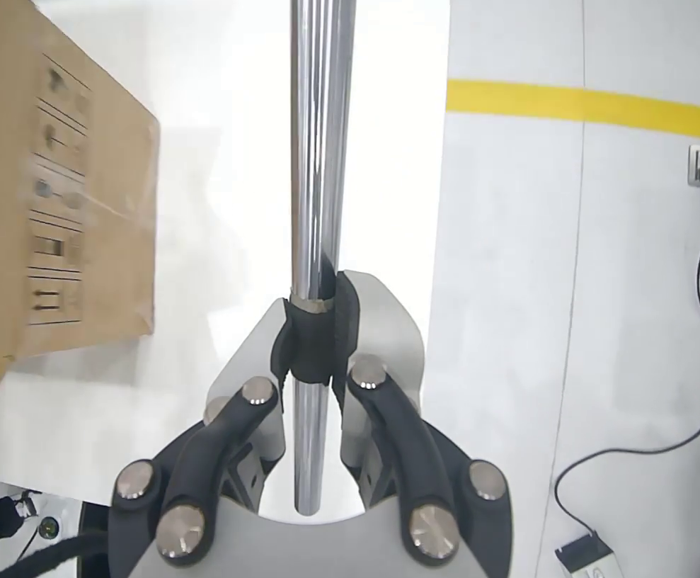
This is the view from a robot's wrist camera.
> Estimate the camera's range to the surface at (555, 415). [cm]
91.7cm
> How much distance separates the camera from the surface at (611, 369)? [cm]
92.1cm
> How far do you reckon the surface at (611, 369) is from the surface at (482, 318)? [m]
0.359m
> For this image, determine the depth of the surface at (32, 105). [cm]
19.1cm
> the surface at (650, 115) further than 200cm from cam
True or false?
false
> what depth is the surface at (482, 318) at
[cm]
93.3cm
